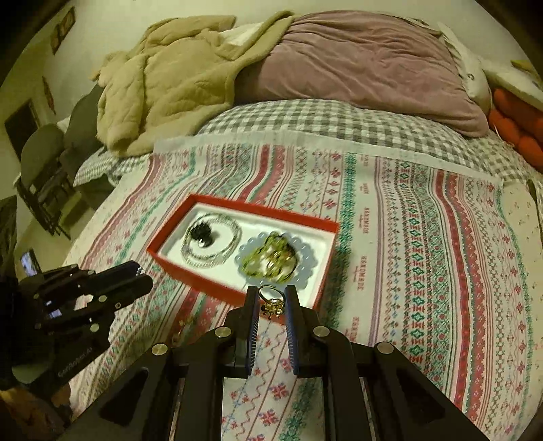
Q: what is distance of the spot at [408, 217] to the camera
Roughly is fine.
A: 23 centimeters
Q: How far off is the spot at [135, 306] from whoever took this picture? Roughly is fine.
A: 22 centimeters
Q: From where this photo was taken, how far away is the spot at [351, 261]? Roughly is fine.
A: 22 centimeters
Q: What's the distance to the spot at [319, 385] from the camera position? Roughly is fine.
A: 14 centimeters
